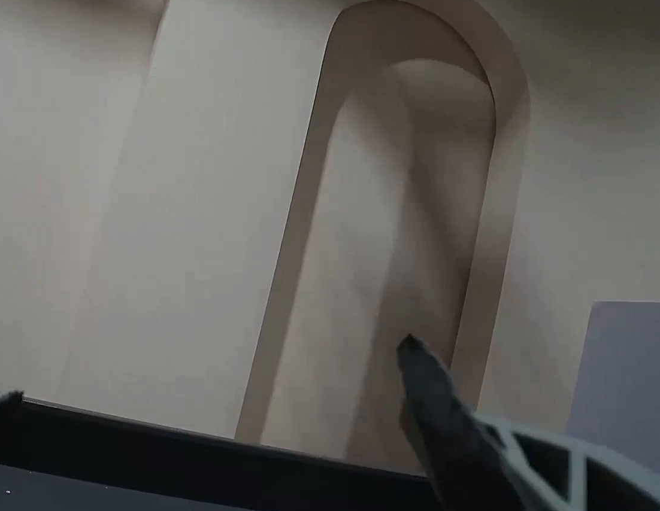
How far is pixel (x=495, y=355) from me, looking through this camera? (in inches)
Maybe 78.7in.
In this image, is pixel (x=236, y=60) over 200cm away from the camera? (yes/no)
No.
